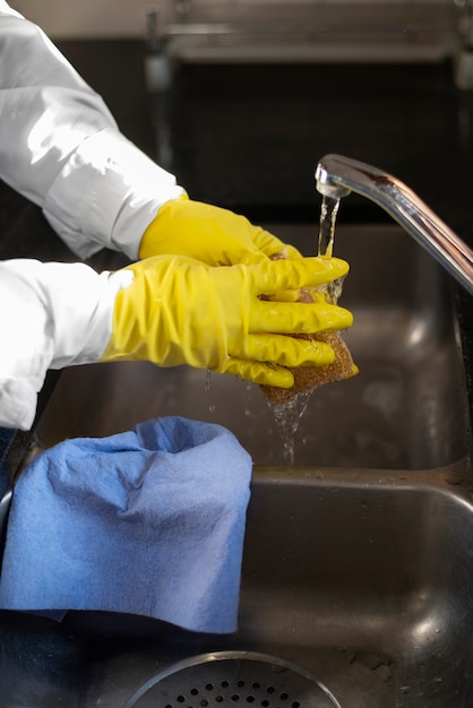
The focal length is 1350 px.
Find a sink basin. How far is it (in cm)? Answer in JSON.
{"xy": [336, 414], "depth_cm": 141.7}
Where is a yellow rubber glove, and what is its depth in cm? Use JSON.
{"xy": [224, 317], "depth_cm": 111.7}
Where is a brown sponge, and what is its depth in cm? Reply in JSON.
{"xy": [314, 372], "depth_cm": 118.3}
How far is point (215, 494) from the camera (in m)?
1.123
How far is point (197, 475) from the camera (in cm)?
113.3
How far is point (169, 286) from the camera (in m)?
1.121
